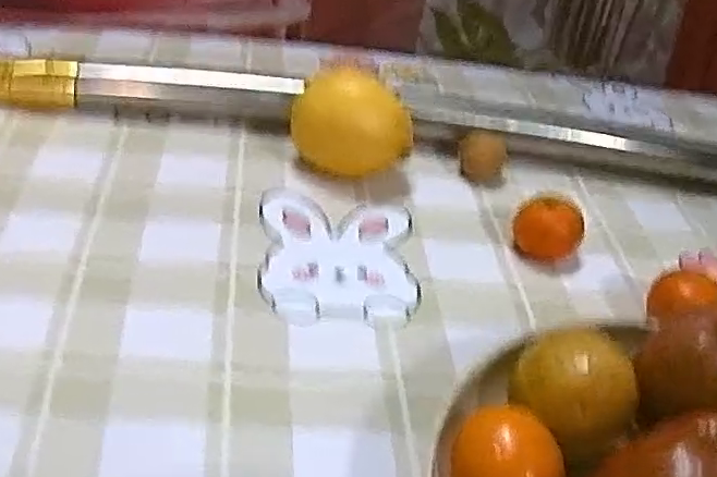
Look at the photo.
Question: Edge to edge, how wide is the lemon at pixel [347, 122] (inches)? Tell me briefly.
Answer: 2.3 in, roughly.

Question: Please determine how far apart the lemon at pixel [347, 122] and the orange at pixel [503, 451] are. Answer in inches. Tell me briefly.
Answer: They're about 8.1 in apart.

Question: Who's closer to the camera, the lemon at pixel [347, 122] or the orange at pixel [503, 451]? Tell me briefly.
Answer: The orange is closer.

